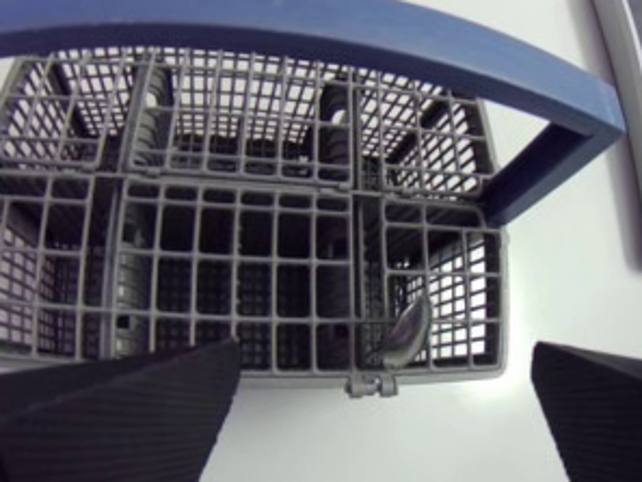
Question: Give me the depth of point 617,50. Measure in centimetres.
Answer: From the lens, point 617,50 is about 40.8 cm away.

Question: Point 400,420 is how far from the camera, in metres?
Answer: Point 400,420 lies at roughly 0.290 m from the camera.

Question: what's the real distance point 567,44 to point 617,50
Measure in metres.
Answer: The direct distance between point 567,44 and point 617,50 works out to 0.056 m.

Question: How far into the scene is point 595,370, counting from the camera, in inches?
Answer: Point 595,370 has a depth from the camera of 3.0 in.

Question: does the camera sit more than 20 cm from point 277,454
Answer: Yes

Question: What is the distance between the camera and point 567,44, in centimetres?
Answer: Point 567,44 is at a depth of 42.0 cm.

